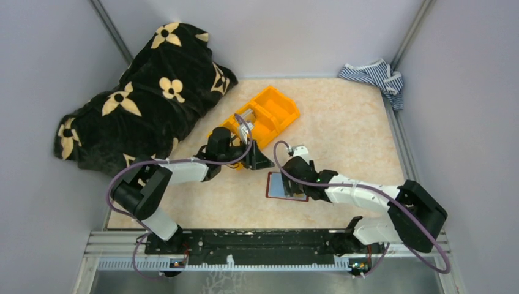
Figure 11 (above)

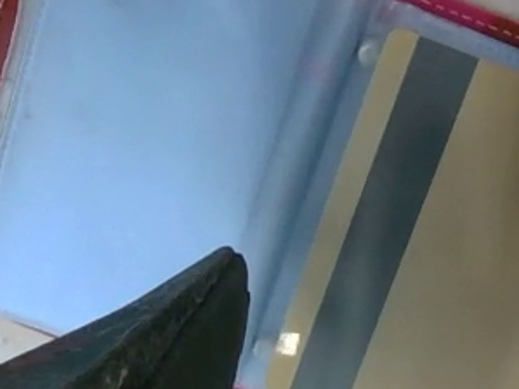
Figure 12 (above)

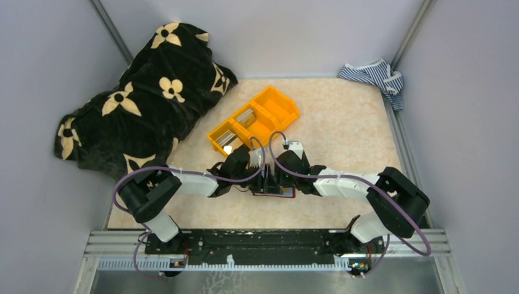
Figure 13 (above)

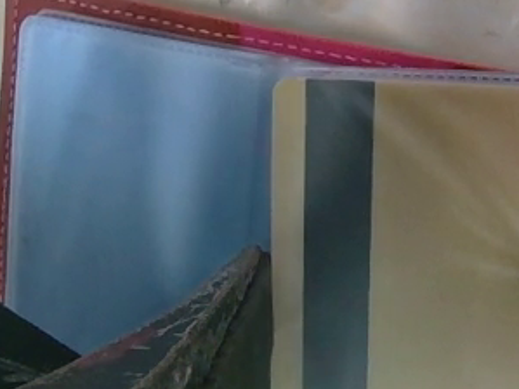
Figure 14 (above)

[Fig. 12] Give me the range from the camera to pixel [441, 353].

Roughly 16.1 cm

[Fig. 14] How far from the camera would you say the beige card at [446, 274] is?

Roughly 14.6 cm

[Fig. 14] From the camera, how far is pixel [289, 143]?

Roughly 14.7 cm

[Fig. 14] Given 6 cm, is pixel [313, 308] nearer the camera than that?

No

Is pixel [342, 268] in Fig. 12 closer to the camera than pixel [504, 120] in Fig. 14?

No

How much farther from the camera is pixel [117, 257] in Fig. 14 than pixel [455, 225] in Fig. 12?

2.4 cm

